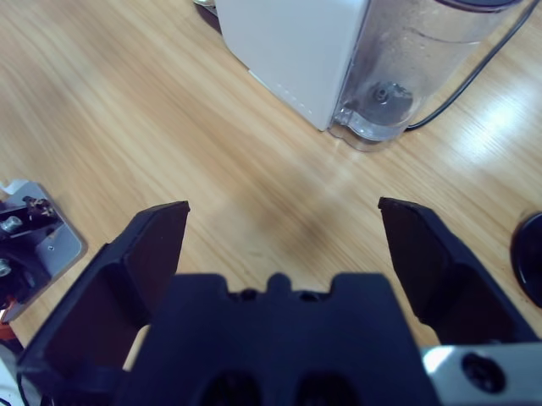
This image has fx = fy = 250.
please estimate depth for point (257,211)
Give it in cm. Roughly is fine.
27
Calculate the distance from point (44,307) to point (157,105). Give it in cm. Roughly is fine.
25
How far does the camera sit from point (157,105) (cm)? Roughly is fine.
30
Please tell me the depth of point (149,168) as seen from the camera. Give it in cm. Roughly is fine.
28
Less than 10 cm from the camera: is that where point (378,29) is?
No
Who's closer to the camera, point (222,221) or point (460,76)?
point (222,221)
Check: point (44,307) nearer than 10 cm to camera?
No
